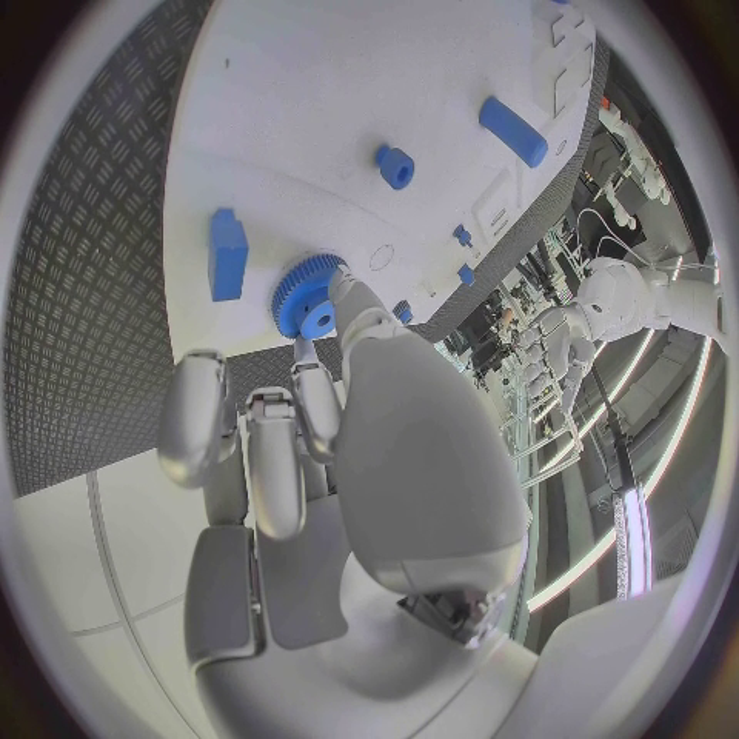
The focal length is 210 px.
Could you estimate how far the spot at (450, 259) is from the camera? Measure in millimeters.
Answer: Its depth is about 241 mm.
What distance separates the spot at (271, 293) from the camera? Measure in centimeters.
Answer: Roughly 12.4 cm from the viewpoint.
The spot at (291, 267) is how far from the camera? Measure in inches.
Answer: Its depth is about 4.6 in.
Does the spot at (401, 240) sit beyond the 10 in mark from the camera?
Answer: No
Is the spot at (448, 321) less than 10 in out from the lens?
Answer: No
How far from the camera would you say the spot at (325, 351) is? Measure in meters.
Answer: It's roughly 0.252 m from the lens.
